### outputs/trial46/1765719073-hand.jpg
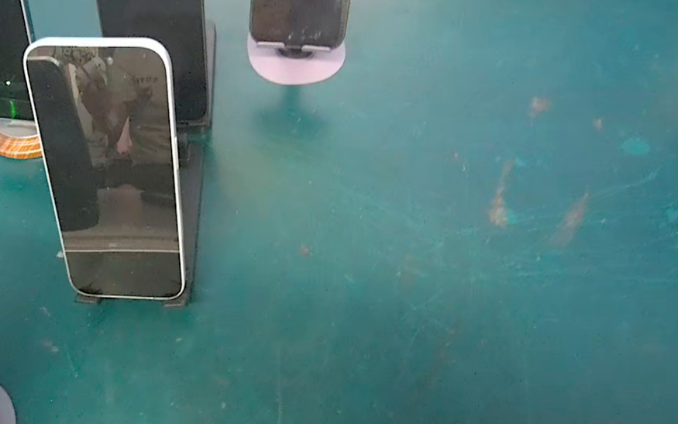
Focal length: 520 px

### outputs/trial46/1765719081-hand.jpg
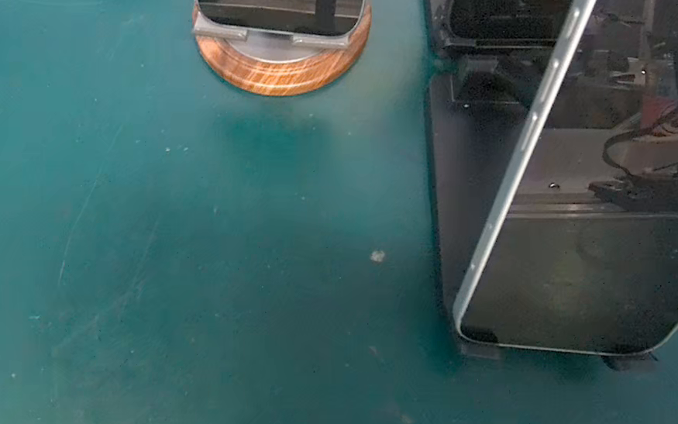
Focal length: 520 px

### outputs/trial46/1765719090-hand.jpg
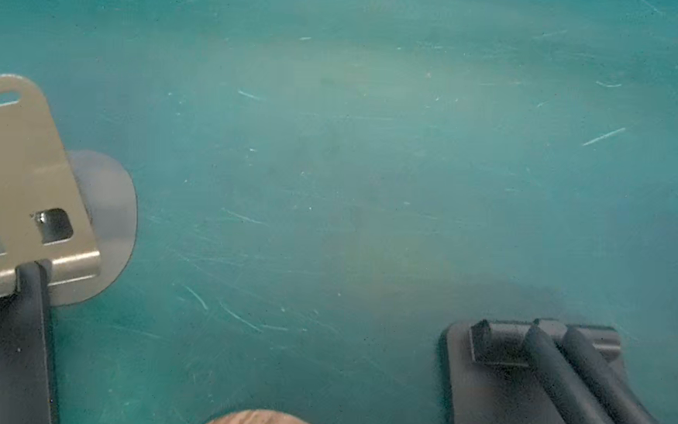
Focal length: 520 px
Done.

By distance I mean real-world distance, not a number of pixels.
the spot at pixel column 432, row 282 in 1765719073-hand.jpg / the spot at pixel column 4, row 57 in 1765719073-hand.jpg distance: 30.8 cm
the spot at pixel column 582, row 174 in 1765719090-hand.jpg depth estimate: 29.1 cm
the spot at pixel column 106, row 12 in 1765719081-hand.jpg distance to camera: 26.7 cm
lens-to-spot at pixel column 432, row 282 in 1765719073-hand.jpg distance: 35.5 cm
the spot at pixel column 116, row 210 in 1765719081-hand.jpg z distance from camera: 22.8 cm
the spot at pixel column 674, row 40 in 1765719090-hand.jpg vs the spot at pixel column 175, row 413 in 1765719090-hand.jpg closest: The spot at pixel column 175, row 413 in 1765719090-hand.jpg
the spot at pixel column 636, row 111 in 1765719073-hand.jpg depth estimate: 44.8 cm
